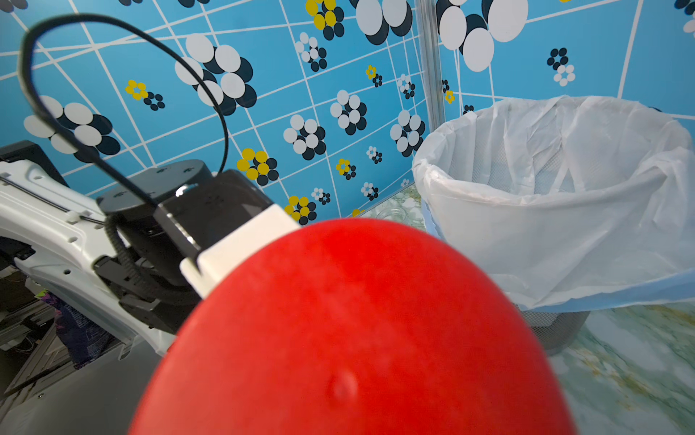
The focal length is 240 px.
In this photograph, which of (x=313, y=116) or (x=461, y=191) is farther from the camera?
(x=313, y=116)

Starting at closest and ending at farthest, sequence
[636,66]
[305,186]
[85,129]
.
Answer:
[636,66] < [85,129] < [305,186]

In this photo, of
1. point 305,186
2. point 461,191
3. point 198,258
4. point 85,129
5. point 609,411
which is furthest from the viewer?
point 305,186

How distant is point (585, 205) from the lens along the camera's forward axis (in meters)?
0.183

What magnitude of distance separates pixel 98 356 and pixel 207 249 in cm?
79.3

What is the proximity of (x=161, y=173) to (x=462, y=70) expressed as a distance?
2.387 feet

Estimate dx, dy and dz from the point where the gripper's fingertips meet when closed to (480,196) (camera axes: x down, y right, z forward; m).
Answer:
(-0.064, 0.103, 0.117)

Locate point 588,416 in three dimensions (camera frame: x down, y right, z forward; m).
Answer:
(0.224, 0.266, 0.284)

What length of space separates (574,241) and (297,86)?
58.8 centimetres

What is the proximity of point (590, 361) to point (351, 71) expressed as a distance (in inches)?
27.24

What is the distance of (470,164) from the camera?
0.374 meters

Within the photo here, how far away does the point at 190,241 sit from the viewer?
6.9 centimetres

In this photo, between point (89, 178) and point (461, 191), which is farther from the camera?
point (89, 178)

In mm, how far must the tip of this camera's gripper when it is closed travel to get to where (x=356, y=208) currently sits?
695

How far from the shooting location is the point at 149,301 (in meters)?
0.172

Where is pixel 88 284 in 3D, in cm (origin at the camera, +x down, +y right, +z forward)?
(7.8, -32.2, 28.5)

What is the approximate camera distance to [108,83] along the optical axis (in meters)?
0.434

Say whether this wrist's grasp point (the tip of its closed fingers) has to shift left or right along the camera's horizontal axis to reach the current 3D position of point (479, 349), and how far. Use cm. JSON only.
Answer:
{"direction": "right", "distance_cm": 1.9}

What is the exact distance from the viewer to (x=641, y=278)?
0.179 m

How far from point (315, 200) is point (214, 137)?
28.7 cm

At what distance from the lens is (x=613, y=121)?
0.272 meters

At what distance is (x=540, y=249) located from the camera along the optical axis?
0.210 m

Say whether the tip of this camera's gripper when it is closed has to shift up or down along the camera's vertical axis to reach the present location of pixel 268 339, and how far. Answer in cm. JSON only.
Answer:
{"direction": "up", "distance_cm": 3.0}

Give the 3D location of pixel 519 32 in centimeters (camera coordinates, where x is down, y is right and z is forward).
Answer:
(-35.5, 33.5, 51.2)

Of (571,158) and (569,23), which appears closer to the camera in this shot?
(571,158)

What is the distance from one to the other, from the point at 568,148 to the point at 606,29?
26.5 centimetres

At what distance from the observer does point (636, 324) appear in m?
0.341
